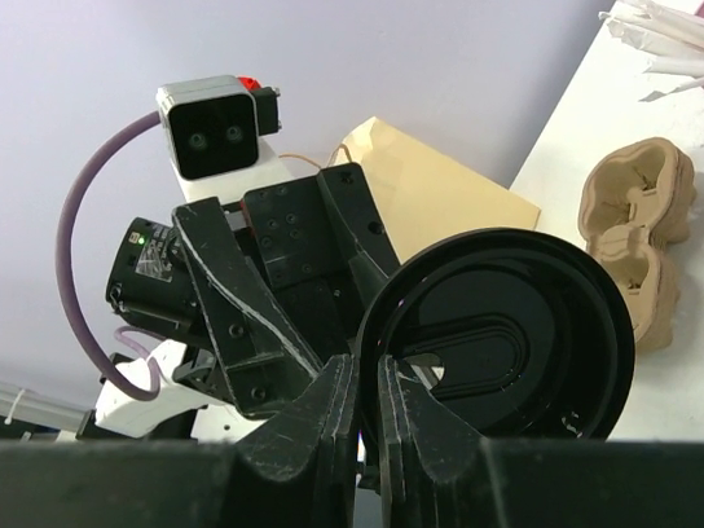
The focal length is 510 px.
- Measured from the camera, is the black coffee lid located at (518, 338) farther than the spot at (664, 297)? Write 1 for yes and 0 for no.
- 0
- From this vantage point, how far off is the spot at (202, 166)? Measure in millimeters. Answer in a sentence.
- The z-distance from the camera to the spot at (202, 166) is 262 mm.
- From where this photo was taken, how far away is the spot at (321, 308)? Measure in millimeters. Answer in a sentence.
- Seen from the camera, the spot at (321, 308) lies at a depth of 250 mm.
- Estimate depth: the spot at (290, 306). Measure in millimeters. Answer in a sentence.
- The spot at (290, 306) appears at a camera distance of 248 mm.
- How far is the spot at (52, 38) from me, looking through this camera? Measure in millimeters. Answer in a sentence.
- From where the picture was taken, the spot at (52, 38) is about 659 mm away.
- What depth does the camera see the spot at (557, 189) at? Measure in millimeters. Answer in a sentence.
- The range from the camera to the spot at (557, 189) is 695 mm.
